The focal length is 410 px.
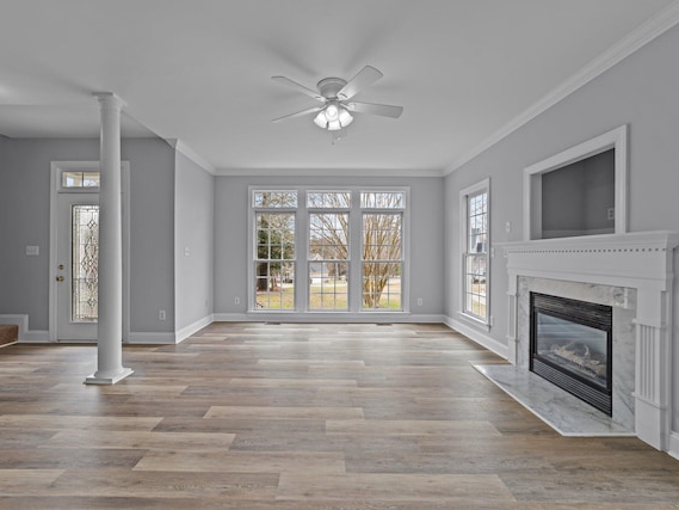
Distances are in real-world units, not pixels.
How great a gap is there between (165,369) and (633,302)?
4.04 meters

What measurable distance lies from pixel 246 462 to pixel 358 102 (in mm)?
3015

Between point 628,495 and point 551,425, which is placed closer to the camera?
point 628,495

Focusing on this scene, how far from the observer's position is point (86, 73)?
3.23 meters

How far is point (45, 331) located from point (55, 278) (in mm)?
717

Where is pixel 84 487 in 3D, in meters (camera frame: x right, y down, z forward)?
(-1.29, 1.17, 2.01)

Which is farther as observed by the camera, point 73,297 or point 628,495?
point 73,297

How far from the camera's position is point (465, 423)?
2.86 meters

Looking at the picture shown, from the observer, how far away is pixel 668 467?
2298 mm

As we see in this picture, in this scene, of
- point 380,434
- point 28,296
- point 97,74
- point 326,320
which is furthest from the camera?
point 326,320

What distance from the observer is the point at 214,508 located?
1.86 metres

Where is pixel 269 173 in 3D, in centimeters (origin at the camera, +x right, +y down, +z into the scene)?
(-122, -140, 699)

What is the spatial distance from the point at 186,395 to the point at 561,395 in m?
3.10

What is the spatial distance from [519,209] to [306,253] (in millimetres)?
3721

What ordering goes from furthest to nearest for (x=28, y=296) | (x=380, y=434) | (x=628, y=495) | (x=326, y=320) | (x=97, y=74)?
(x=326, y=320) > (x=28, y=296) > (x=97, y=74) > (x=380, y=434) > (x=628, y=495)

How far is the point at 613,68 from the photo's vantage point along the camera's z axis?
2963 millimetres

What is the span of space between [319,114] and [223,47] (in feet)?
3.48

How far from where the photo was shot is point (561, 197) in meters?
4.30

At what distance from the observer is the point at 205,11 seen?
2.39 m

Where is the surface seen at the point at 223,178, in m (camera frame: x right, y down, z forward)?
(-2.01, -1.33, 7.00)

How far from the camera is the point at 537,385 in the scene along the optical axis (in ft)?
12.0

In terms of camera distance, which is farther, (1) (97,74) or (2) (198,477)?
(1) (97,74)

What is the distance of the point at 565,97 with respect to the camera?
3.55m
